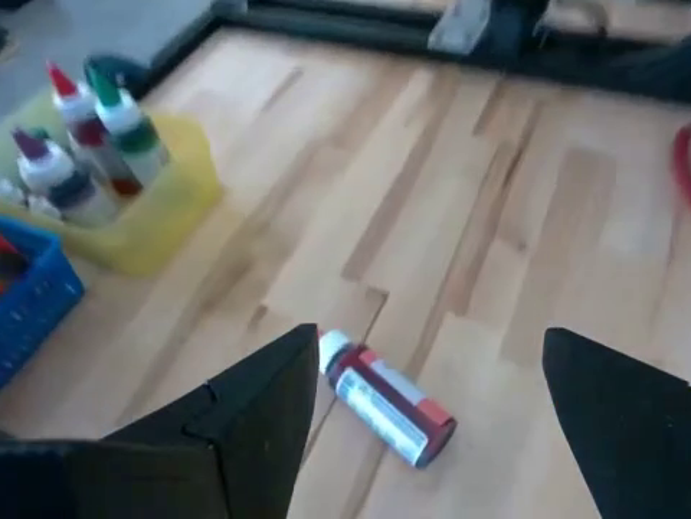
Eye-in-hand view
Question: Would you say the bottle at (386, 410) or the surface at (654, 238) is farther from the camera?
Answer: The surface at (654, 238)

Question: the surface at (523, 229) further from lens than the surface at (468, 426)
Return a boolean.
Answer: True

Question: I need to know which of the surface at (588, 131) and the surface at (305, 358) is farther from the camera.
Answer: The surface at (588, 131)

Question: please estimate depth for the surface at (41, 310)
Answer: 356 millimetres

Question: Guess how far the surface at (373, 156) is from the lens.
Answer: 435 millimetres

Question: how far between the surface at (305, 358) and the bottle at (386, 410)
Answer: 185 millimetres

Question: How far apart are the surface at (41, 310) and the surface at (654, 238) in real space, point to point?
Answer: 464 millimetres

